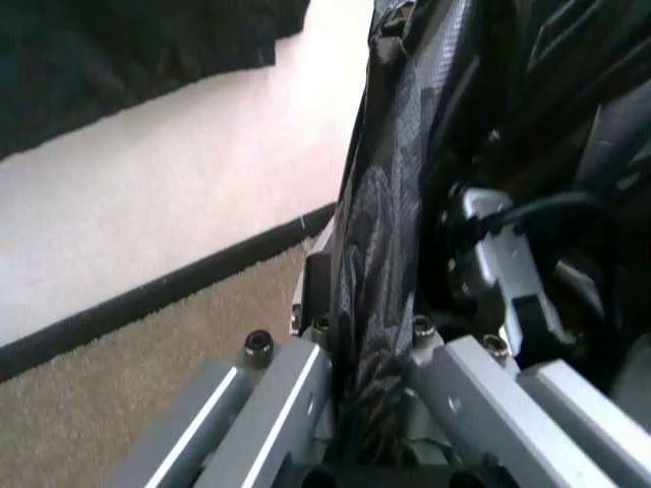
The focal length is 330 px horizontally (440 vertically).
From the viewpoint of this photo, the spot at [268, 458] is 62 millimeters away.
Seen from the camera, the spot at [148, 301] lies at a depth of 502 millimeters.
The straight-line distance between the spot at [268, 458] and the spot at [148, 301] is 512 millimeters.
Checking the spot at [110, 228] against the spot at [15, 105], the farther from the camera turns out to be the spot at [110, 228].
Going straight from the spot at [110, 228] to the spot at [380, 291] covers 411 millimeters.
